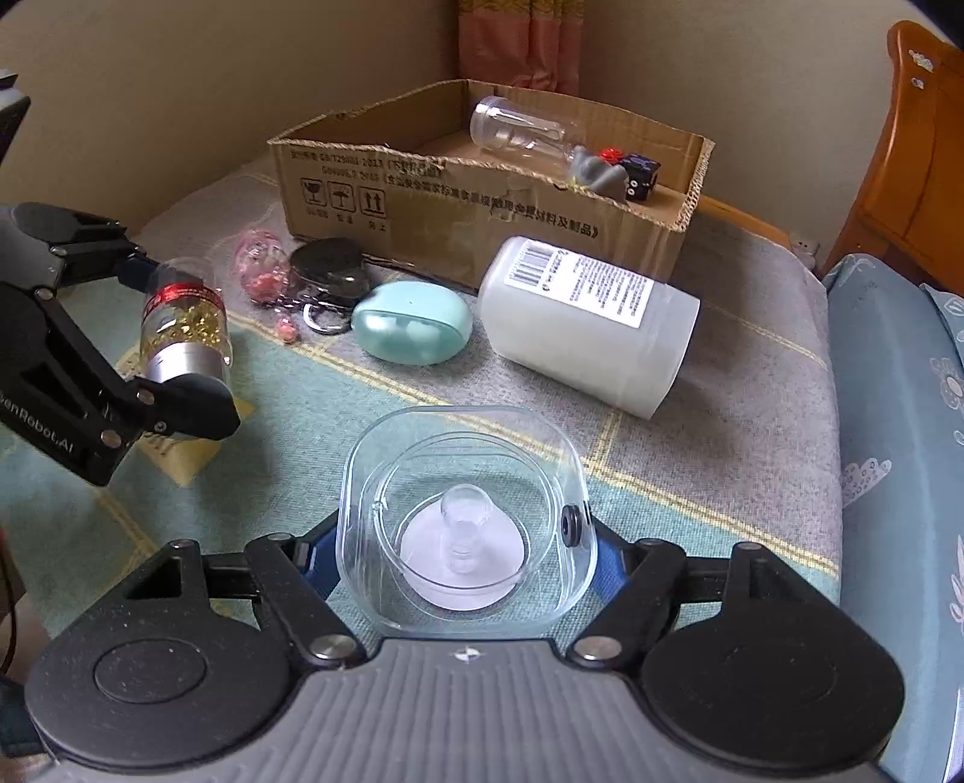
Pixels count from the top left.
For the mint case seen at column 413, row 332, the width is 2.4 inches.
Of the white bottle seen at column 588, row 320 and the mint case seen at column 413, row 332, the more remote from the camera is the mint case.
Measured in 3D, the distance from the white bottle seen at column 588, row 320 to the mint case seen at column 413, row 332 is 3.3 inches.
